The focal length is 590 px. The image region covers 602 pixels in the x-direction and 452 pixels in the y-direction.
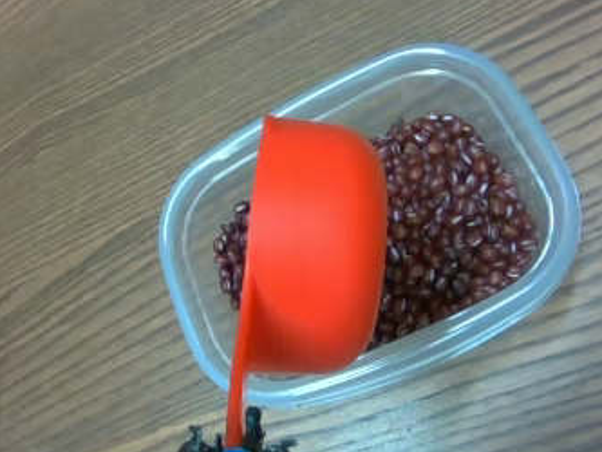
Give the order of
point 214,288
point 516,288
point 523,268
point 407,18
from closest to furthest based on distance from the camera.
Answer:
point 516,288 < point 523,268 < point 214,288 < point 407,18

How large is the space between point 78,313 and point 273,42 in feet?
0.66

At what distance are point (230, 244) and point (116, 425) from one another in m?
0.13

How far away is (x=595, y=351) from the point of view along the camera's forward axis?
10.44 inches

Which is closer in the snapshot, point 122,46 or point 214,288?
point 214,288

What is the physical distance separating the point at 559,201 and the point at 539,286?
0.03 metres

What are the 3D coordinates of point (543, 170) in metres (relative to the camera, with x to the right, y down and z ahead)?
(0.087, -0.020, 0.222)

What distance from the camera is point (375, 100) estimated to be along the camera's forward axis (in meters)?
0.26

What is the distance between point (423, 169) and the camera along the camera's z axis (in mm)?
267

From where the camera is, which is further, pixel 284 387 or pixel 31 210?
pixel 31 210

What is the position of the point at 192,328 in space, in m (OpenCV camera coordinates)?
(-0.045, 0.043, 0.240)

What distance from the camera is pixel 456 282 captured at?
0.795ft

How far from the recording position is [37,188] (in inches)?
14.88

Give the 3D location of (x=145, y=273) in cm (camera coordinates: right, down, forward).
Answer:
(-9.2, 2.8, 33.9)

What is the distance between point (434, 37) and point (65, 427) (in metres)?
0.30

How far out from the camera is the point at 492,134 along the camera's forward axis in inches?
9.81

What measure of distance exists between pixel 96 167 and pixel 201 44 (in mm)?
102

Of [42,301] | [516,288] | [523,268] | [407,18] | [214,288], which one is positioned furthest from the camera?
[42,301]

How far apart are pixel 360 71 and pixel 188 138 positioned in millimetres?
140

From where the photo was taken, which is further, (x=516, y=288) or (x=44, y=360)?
(x=44, y=360)

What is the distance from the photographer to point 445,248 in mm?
248

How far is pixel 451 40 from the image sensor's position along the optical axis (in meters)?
0.32

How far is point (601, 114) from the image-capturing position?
0.951 ft
